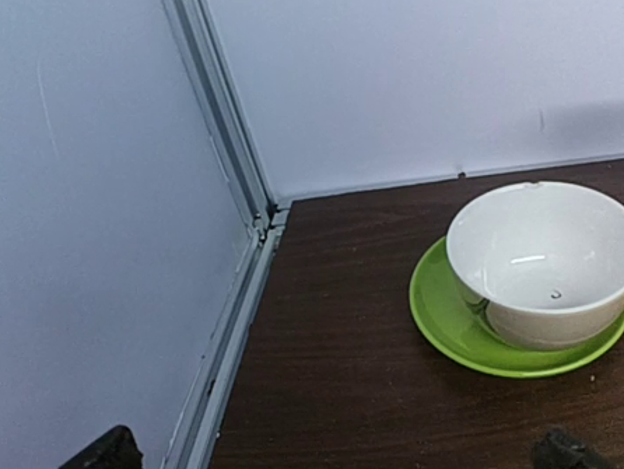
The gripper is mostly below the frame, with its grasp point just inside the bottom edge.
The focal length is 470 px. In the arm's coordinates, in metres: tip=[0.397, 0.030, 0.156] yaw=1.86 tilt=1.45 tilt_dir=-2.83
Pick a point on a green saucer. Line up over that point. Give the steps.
Green saucer: at (519, 361)
Where the gripper would land: below the image
Error right in the image ≈ 0.079 m
Error up in the image ≈ 0.116 m
Image right, in the arm's axes = (cos(yaw), sin(yaw)) = (cos(1.86), sin(1.86)) = (-0.285, 0.958)
Image up, in the arm's axes = (-sin(yaw), cos(yaw)) = (-0.958, -0.285)
Move = error right × image right + error up × image up = 0.079 × (-0.285, 0.958) + 0.116 × (-0.958, -0.285) = (-0.134, 0.043) m
Goal = tip + move = (0.397, 0.030) + (-0.134, 0.043) = (0.263, 0.073) m
Length of the move = √((-0.134)² + 0.043²) = 0.141 m
Lined up before moving (within 0.02 m)? 0.141 ≥ 0.02, so no
